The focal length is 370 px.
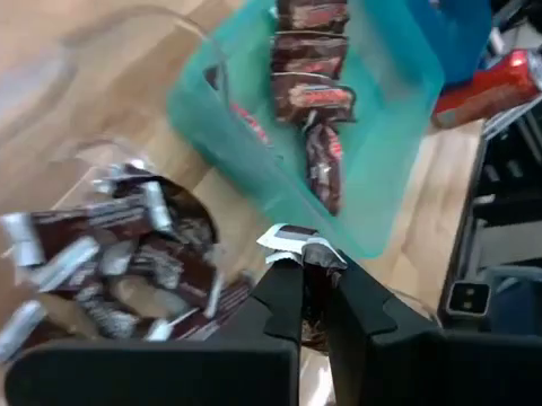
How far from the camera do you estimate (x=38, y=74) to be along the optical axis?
0.210m

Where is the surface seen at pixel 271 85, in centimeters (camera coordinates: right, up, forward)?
(0.1, 9.7, 30.3)

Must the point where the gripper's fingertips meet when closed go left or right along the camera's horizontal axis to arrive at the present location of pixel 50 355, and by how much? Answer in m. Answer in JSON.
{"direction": "left", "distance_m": 0.033}

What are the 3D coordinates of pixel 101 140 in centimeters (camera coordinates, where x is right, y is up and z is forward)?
(-10.4, 3.8, 22.6)

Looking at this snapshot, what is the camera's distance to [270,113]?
1.034 ft

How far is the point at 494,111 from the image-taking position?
0.442m

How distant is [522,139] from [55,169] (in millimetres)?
762

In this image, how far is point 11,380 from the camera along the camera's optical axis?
3.5cm

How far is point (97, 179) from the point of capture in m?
0.221

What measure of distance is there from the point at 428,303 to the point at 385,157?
18.8 centimetres

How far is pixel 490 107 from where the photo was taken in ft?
1.446

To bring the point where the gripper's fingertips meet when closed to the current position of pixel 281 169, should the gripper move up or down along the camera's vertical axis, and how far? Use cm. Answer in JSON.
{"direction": "up", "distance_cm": 4.1}

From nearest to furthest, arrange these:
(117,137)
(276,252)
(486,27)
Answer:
(276,252) → (117,137) → (486,27)

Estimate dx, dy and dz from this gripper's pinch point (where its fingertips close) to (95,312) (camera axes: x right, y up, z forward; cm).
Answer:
(-10.2, -3.7, 7.9)

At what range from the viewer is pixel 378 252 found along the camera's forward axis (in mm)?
261

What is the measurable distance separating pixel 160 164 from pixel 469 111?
39.9 cm

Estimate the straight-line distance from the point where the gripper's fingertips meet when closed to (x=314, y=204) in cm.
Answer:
13.1

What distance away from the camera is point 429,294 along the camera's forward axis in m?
0.426

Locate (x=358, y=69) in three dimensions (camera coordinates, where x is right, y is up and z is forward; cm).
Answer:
(9.7, 14.9, 40.6)

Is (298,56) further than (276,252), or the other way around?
(298,56)

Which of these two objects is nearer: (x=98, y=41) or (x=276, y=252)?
(x=276, y=252)

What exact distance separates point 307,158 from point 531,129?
59.4 centimetres

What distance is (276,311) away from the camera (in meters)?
0.068

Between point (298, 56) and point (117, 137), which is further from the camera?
point (298, 56)

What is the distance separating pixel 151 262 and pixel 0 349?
0.080 m

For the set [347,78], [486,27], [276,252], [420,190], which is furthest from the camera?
[486,27]

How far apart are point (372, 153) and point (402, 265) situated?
0.128 metres
